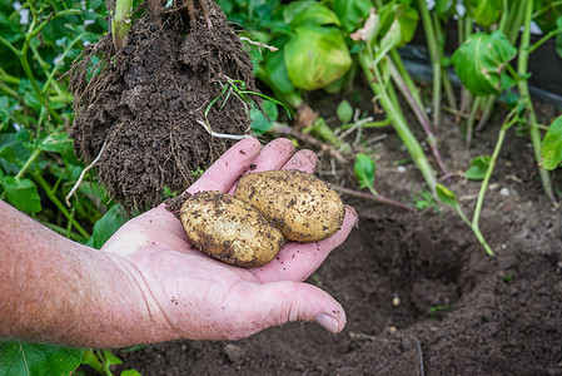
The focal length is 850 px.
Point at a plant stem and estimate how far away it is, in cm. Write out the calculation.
Position in the image: (490, 174)
Opposite edges: (475, 233), (513, 110)
Size in the image = √((513 − 475)² + (233 − 110)²) = 129 px
True size ≈ 12.5 cm
Distance = focal length × true size / size in the image = 850 × 12.5 / 129 = 82.4 cm
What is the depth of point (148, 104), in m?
0.58
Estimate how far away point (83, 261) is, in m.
0.50
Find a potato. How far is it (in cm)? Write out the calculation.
Position in the image: (294, 203)
Opposite edges: (239, 181), (342, 222)
Size in the image = √((342 − 239)² + (222 − 181)²) = 111 px
True size ≈ 7.8 cm
Distance = focal length × true size / size in the image = 850 × 7.8 / 111 = 59.7 cm
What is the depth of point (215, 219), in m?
0.56
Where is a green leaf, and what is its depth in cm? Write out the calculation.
Position in the image: (483, 62)
Opposite edges: (470, 90), (498, 30)
Size in the image = √((498 − 470)² + (90 − 30)²) = 66 px
True size ≈ 6.2 cm
Distance = focal length × true size / size in the image = 850 × 6.2 / 66 = 79.8 cm
